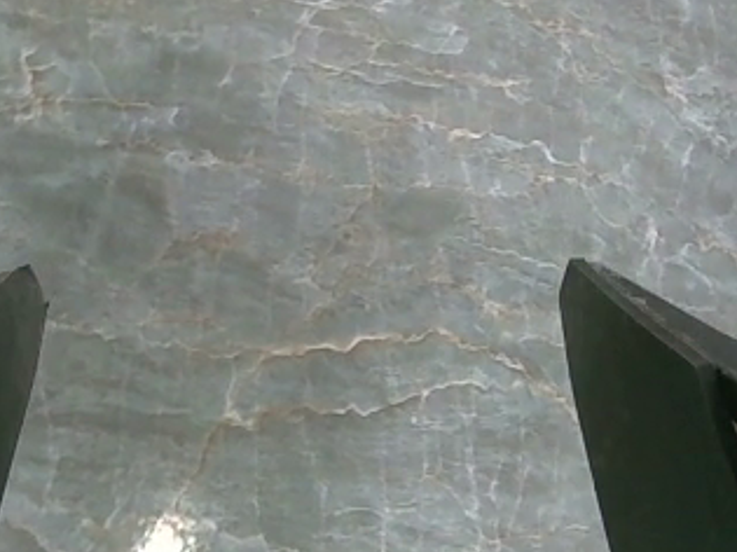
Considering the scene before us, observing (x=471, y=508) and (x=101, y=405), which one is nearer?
(x=101, y=405)

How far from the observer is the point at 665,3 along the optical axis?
39.4cm

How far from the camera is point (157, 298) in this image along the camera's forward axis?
282mm

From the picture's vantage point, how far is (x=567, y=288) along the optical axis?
15.1 cm

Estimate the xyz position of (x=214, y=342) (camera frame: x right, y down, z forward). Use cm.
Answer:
(-4.9, 2.0, 29.0)

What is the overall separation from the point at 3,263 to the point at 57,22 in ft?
0.249

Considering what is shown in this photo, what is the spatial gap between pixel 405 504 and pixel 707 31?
0.806ft

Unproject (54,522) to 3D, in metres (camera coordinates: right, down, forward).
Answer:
(-0.090, 0.070, 0.265)

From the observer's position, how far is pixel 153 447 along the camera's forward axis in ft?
0.916

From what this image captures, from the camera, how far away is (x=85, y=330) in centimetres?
27.1

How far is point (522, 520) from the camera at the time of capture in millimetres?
340

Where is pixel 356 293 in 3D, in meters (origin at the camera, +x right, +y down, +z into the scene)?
(-0.004, 0.005, 0.315)

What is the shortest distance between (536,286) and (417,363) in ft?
0.195

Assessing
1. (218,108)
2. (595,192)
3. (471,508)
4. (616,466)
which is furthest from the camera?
(595,192)

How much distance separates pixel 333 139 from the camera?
31.4 cm

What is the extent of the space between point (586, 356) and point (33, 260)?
18.1 centimetres

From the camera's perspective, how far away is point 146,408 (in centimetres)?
27.9

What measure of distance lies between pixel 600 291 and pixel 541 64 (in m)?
0.244

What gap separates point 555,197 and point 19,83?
0.201 m

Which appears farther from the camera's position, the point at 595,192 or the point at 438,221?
the point at 595,192

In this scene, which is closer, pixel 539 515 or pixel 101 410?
pixel 101 410

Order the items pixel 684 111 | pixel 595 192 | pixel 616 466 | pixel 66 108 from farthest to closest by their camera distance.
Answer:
pixel 684 111
pixel 595 192
pixel 66 108
pixel 616 466

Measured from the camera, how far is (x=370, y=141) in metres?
0.321
